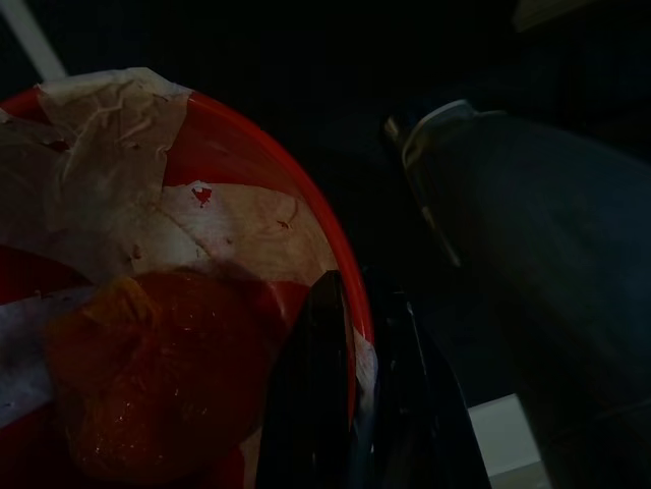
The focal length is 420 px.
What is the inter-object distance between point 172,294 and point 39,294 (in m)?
0.05

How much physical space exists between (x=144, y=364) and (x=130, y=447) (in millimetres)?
22

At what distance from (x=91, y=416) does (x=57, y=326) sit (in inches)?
1.19

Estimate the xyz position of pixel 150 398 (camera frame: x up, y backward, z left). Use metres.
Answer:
(-0.042, -0.113, 0.049)

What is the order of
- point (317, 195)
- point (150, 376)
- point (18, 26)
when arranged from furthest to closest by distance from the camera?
1. point (18, 26)
2. point (150, 376)
3. point (317, 195)

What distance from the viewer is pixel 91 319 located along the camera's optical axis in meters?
0.12

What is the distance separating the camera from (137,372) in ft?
0.38

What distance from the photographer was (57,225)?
128 millimetres

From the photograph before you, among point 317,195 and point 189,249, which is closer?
point 317,195

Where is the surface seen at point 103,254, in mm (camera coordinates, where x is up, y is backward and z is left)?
(-4, -137, 76)

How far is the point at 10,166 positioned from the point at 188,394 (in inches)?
2.93

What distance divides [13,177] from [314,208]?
0.272ft

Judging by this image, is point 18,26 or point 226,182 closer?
point 226,182

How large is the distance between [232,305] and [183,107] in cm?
6.4

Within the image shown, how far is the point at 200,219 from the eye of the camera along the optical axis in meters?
0.14

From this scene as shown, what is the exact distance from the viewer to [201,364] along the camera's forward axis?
118 millimetres

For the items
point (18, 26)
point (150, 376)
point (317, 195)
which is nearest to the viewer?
point (317, 195)

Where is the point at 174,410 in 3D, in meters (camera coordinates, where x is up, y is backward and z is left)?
(-0.046, -0.114, 0.043)

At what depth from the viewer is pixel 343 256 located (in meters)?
0.08

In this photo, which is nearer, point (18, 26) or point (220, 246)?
point (220, 246)

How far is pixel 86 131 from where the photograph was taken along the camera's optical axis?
0.10 meters

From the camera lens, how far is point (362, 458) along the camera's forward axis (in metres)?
0.07

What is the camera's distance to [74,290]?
0.456ft
